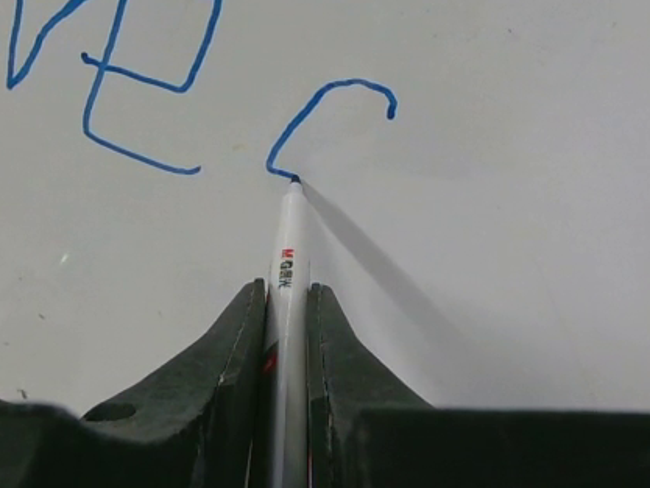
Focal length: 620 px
From the viewpoint of this photo, pixel (392, 245) is 0.194 metres away.
Pixel (262, 268) is at a depth of 0.210 metres.
From the viewpoint of this photo, pixel (28, 50) is 0.192 metres away.
A straight line from pixel (392, 245) to pixel (399, 307) would be 0.023 metres long.
